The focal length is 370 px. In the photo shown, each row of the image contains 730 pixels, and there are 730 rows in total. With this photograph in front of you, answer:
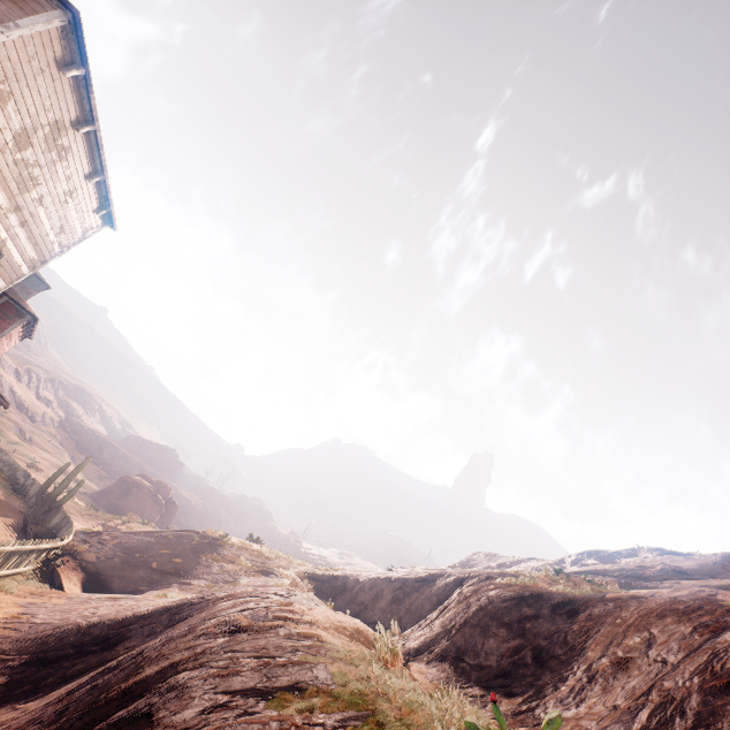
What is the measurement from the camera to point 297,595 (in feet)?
22.9

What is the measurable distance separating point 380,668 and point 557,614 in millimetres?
6064

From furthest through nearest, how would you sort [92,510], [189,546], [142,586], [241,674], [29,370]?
[29,370] > [92,510] > [189,546] > [142,586] > [241,674]

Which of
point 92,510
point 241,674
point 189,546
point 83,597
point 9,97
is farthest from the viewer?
point 92,510

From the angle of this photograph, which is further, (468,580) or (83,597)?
(468,580)

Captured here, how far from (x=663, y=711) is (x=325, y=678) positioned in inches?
150

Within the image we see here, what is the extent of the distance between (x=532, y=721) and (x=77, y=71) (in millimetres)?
16554

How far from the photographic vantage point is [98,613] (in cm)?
785

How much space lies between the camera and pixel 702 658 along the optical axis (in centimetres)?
442

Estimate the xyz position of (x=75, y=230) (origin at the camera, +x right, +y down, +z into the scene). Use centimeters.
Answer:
(-1099, -509, 1400)

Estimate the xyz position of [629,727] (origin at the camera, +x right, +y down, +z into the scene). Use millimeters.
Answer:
(2860, 3919, 3973)

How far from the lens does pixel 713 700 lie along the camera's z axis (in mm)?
3800

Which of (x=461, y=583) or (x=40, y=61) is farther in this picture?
(x=461, y=583)

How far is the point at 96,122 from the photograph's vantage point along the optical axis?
11.1 meters

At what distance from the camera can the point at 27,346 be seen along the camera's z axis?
71.3 meters

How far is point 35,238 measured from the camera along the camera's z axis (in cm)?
1265

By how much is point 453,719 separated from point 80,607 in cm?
979

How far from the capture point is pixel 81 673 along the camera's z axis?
5485 mm

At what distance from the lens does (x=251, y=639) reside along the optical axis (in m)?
3.82

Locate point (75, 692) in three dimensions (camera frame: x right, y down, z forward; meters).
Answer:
(-3.18, 3.60, 4.04)

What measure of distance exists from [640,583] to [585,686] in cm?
1978

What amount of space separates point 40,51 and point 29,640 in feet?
41.7

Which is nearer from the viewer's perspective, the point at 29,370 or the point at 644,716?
the point at 644,716
